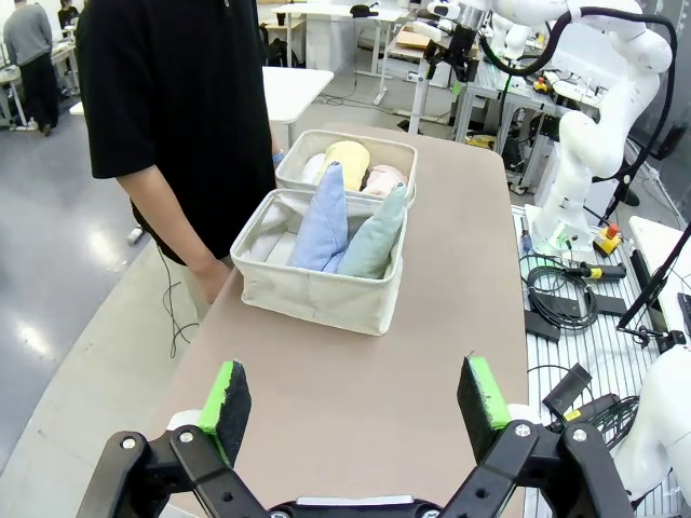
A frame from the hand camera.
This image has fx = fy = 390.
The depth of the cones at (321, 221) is 0.67 m.
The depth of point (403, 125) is 3.39 m.
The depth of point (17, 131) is 3.28 m.
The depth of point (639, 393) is 0.74 m.
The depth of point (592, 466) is 0.08 m.
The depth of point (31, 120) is 3.25 m.
